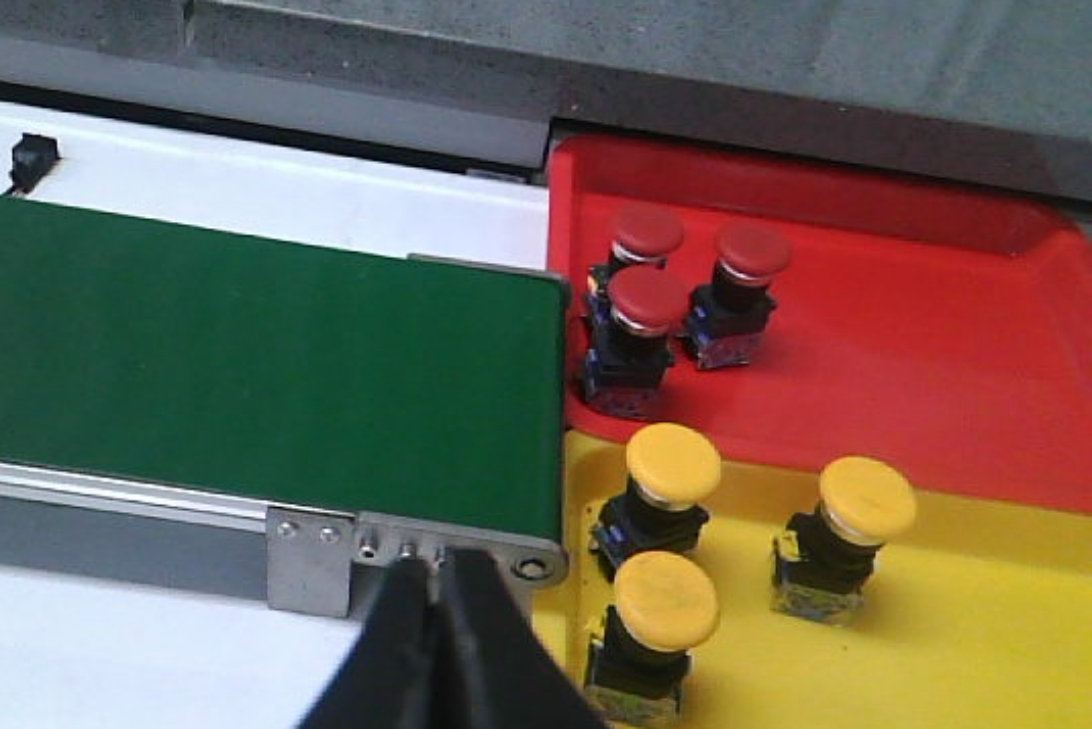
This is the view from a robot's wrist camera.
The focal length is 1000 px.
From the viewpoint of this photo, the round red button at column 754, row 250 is 0.49 m away.
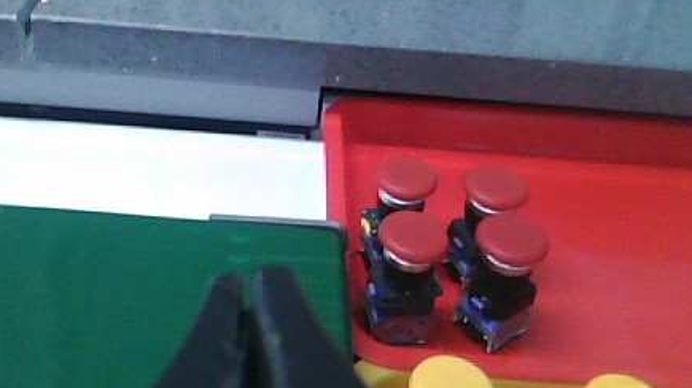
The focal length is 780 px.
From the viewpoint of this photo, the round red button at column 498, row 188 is 0.46 m away.
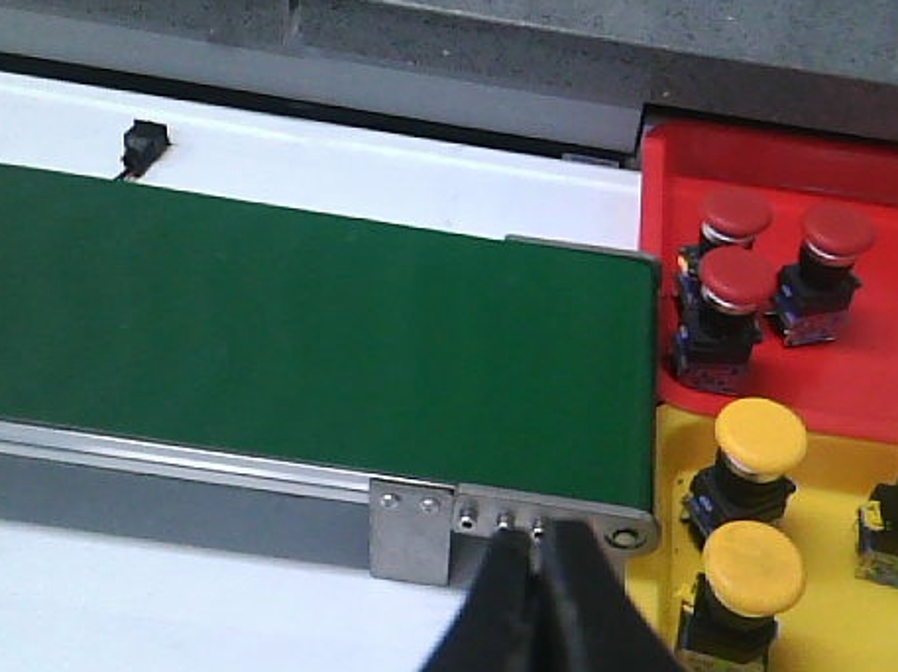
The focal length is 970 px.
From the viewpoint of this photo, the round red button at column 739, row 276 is 0.46 m away.
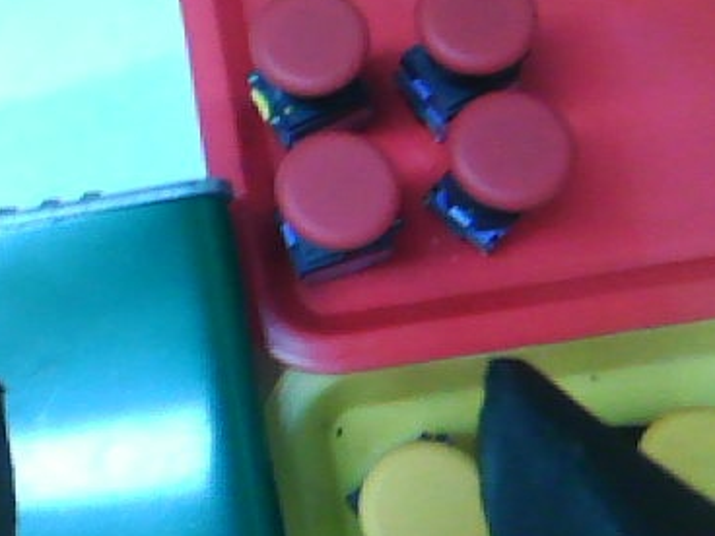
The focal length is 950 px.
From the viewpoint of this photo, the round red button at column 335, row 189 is 0.29 m away.
